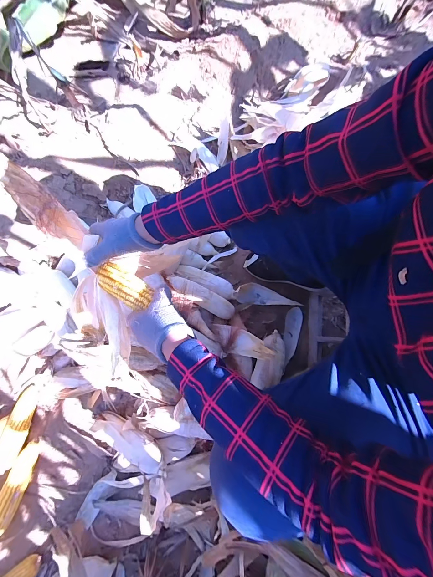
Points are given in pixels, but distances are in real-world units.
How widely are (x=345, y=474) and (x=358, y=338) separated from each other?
0.21 meters

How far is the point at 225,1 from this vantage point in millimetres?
1006

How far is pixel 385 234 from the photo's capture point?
353 mm

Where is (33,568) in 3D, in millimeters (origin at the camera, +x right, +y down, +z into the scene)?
(-422, 643, 588)

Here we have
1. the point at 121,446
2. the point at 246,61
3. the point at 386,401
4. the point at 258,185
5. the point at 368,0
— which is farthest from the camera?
the point at 368,0

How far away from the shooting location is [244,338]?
0.62 metres

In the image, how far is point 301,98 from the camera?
81.3cm

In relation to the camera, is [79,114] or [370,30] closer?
[79,114]

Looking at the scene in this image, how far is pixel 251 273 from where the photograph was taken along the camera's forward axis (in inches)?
29.71

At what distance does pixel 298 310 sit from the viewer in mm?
735

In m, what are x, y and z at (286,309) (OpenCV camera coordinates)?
(0.198, 0.060, 0.735)

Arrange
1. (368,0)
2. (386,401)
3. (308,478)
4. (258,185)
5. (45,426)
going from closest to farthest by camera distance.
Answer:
(308,478) → (258,185) → (386,401) → (45,426) → (368,0)

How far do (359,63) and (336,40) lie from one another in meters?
0.14

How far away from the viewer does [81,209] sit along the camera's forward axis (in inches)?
29.66

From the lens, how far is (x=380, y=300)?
37.3 cm

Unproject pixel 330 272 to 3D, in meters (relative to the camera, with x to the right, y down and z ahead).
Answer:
(0.175, -0.026, 0.399)

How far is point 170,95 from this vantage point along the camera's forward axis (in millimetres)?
832

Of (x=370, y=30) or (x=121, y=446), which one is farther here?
(x=370, y=30)

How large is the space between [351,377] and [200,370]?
0.710 feet

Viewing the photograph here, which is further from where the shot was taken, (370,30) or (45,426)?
(370,30)

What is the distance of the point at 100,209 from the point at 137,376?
20.33 inches

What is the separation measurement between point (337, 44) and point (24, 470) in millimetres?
1719

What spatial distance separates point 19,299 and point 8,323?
0.241 ft
